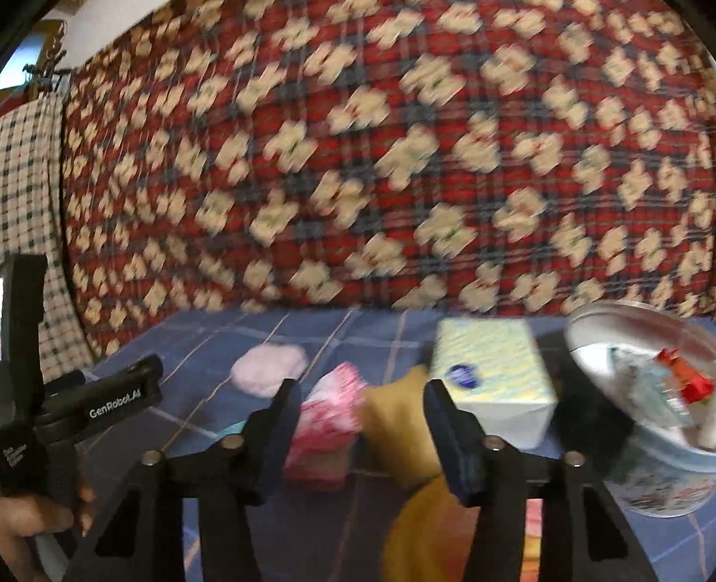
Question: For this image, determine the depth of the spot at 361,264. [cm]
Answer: 40.8 centimetres

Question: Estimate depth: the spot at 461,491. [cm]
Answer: 6.2 centimetres

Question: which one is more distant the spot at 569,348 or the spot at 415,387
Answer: the spot at 569,348

